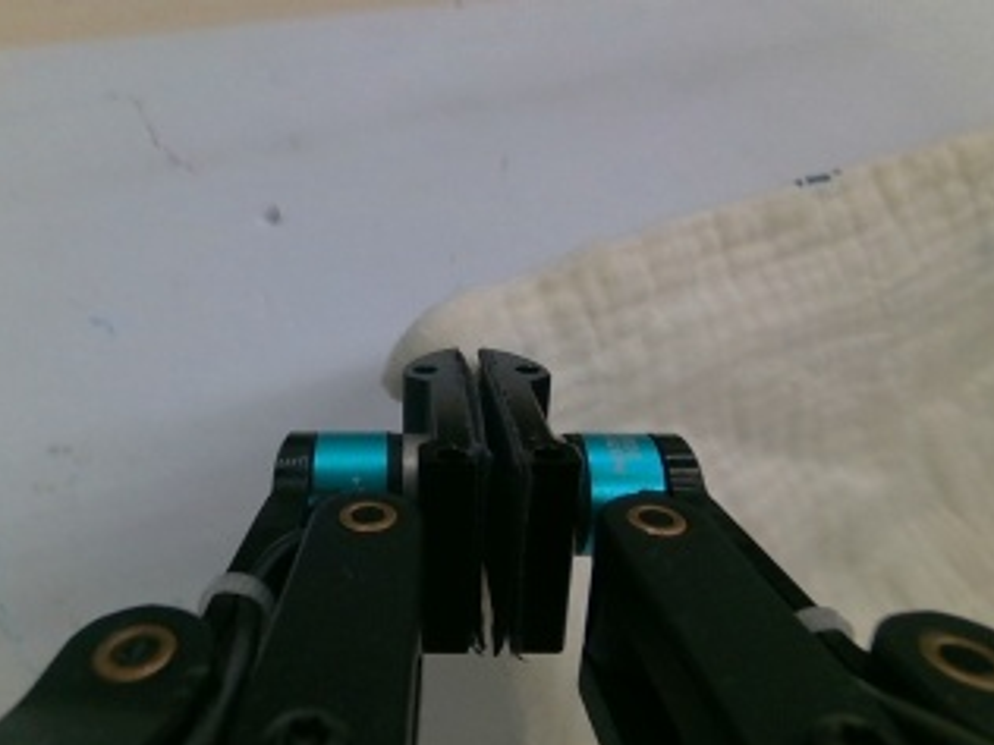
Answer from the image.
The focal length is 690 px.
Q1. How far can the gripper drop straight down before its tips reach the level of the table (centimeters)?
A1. 5.3 centimeters

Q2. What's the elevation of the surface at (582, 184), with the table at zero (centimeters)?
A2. 0.0 centimeters

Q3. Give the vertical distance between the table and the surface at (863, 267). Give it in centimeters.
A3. 1.5 centimeters

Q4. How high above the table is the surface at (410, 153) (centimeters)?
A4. 0.0 centimeters

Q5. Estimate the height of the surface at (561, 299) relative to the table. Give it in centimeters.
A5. 2.2 centimeters

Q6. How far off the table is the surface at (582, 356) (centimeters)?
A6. 1.6 centimeters

